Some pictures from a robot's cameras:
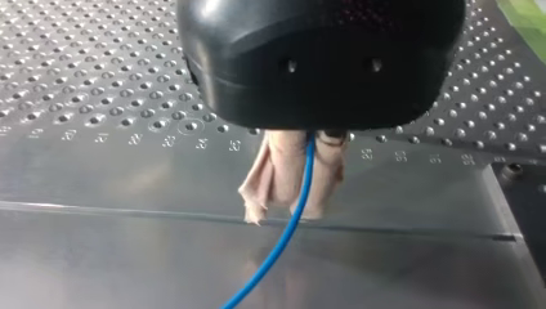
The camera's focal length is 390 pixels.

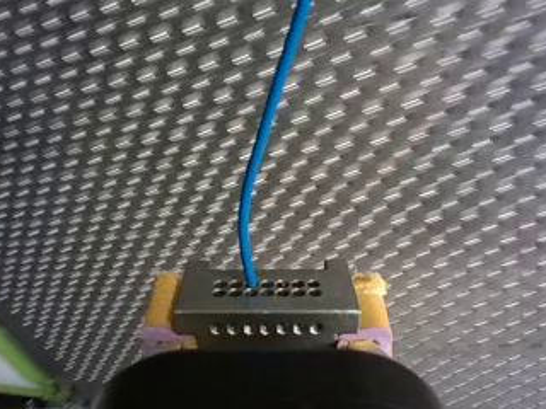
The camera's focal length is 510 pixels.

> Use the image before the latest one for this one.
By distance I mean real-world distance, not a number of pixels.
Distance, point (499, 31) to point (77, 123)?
35.4 cm
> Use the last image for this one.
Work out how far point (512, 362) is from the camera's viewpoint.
38.1 cm
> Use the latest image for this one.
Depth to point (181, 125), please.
30.8 cm
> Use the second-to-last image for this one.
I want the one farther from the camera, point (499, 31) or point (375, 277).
point (499, 31)
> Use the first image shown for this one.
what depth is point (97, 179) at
21.1 cm
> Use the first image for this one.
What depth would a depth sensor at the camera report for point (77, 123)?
24.4 cm
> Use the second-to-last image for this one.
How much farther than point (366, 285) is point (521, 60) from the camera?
14.2 cm
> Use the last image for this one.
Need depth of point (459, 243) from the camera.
31.8 cm
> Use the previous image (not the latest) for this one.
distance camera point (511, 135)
25.1 cm
